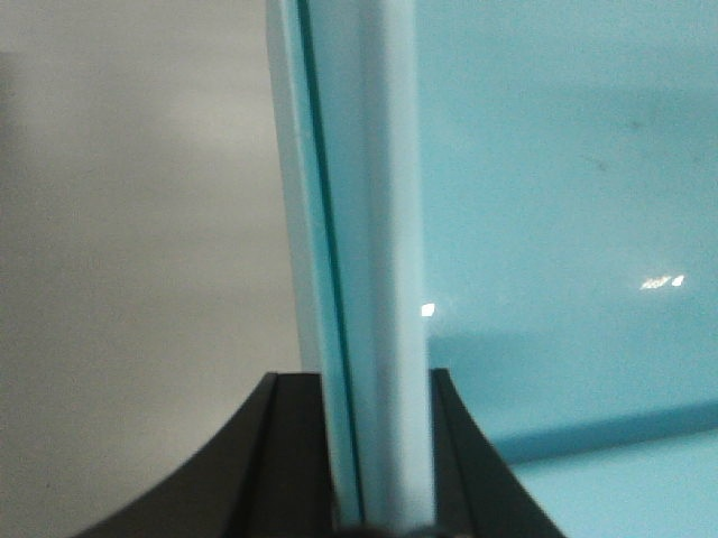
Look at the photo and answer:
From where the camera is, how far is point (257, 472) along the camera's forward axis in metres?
0.077

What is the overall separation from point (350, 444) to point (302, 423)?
10 mm

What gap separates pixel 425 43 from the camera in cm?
16.8

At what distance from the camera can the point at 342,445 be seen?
8.2 cm

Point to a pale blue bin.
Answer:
[562,223]

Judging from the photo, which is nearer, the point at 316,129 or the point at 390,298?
the point at 390,298

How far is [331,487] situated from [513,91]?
0.140 meters

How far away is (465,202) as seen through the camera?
0.174m

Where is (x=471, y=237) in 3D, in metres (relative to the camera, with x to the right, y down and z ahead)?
(0.039, -0.002, 0.174)

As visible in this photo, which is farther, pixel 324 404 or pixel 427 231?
pixel 427 231

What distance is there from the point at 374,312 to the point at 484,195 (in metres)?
0.110

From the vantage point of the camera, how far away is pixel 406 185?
0.071 meters

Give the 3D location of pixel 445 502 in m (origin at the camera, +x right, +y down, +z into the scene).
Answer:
(0.013, 0.033, 0.071)

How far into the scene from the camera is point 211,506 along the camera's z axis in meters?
0.066

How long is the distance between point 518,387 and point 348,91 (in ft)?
0.443

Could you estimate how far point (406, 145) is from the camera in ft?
0.232

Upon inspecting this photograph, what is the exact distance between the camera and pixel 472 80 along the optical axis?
0.171 m

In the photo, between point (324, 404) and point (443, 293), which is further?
point (443, 293)
